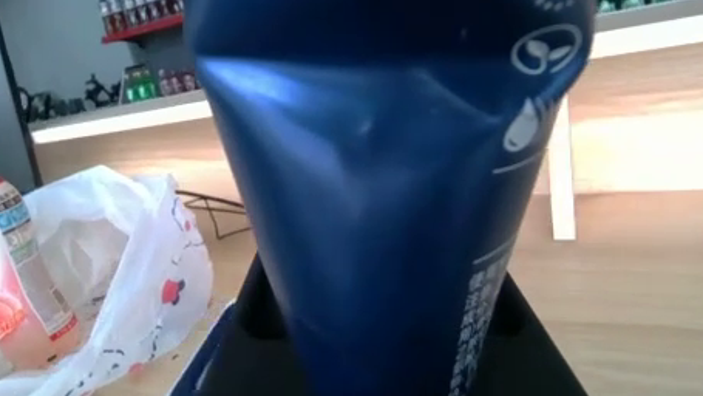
The range from the camera to the spot at pixel [671, 311] is 14 inches.
The distance between the lens and the tube at [376, 158] is 2 inches.
In this image, the depth of the spot at pixel [166, 34] is roughly 88 inches.
In the real scene, the tube at [376, 158] and the spot at pixel [166, 34] are separated by 96 inches, point to point.
The range from the camera to the spot at pixel [170, 235] is 18 inches.
The distance from the camera to the spot at pixel [227, 232] is 26 inches.
Of the spot at pixel [484, 379] and the spot at pixel [121, 277], the one with the larger depth is the spot at pixel [121, 277].
